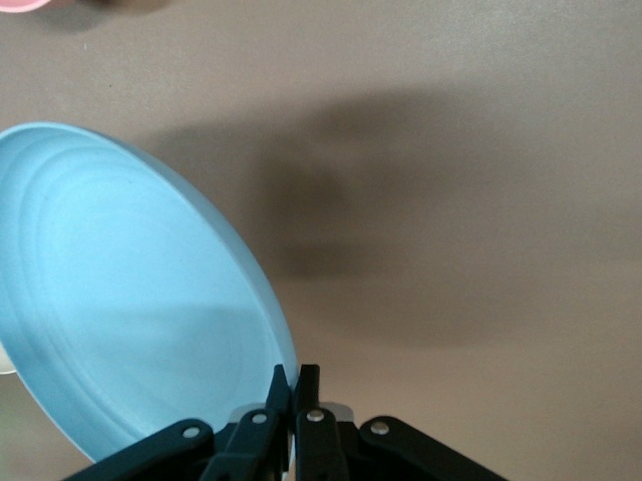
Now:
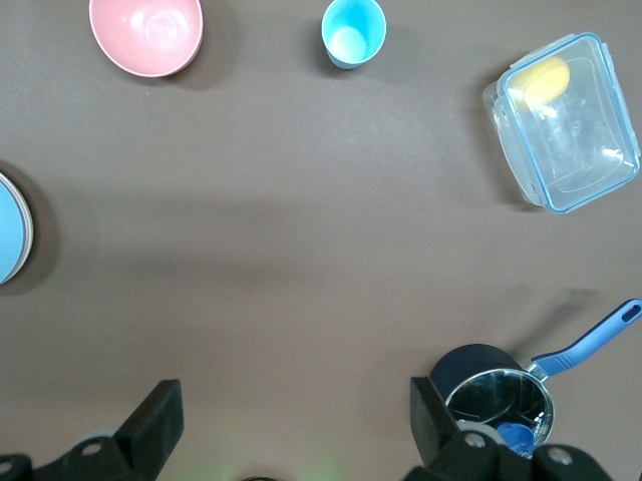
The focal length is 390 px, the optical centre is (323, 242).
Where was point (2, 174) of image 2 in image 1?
out of view
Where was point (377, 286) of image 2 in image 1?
[586, 322]
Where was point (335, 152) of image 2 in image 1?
[457, 62]
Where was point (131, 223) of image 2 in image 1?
hidden
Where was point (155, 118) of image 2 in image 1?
[110, 93]
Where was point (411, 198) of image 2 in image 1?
out of view
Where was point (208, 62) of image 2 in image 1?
out of view
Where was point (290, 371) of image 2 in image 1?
hidden
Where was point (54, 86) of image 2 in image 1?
out of view
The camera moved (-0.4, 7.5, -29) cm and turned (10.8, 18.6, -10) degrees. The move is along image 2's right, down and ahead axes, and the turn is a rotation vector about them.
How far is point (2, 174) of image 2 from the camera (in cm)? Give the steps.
In image 1: out of view, so can't triangulate
Depth by eye: about 53.1 cm
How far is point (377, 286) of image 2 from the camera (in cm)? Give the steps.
In image 1: (586, 322)
Lens distortion: small
With the camera's turn undone = (586, 322) rotated by (-10.8, -18.6, 10) degrees = (419, 417)
Shift in y = 417 - 286 = 131 px
Pixels from centre = 417 - 242 = 175 px
Depth = (focal length * move down - pixels from centre * move ahead) / shift = (390 * 7.5 - 175 * (-29)) / 131 = (2925 - (-5075)) / 131 = 8000 / 131 = 61.1 cm
